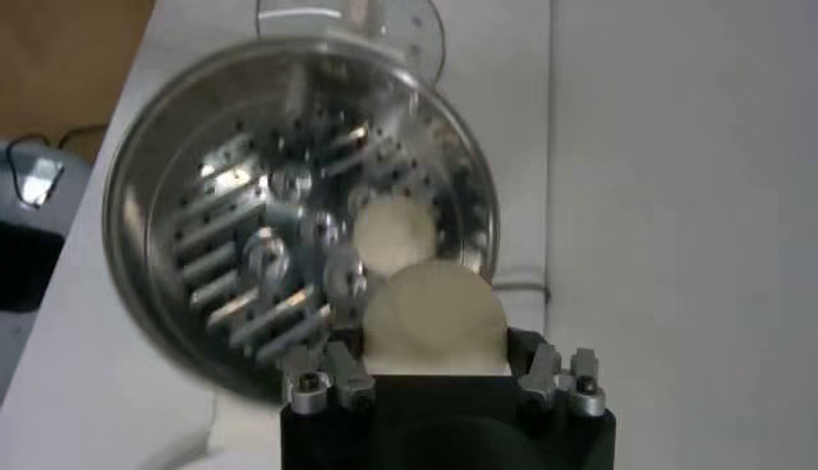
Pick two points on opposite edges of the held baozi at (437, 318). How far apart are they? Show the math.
Physical size: about 7.6 cm
Edges: (364, 318), (505, 318)
Size in the image = 505 - 364 = 141 px
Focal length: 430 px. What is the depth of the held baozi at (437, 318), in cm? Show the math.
Depth = focal length * physical size / size in the image = 430 * 7.6 / 141 = 23.2 cm
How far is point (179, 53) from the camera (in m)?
0.56
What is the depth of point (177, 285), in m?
0.34
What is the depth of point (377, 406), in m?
0.15
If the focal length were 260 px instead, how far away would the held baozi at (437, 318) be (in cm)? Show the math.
Depth = focal length * physical size / size in the image = 260 * 7.6 / 141 = 14.0 cm
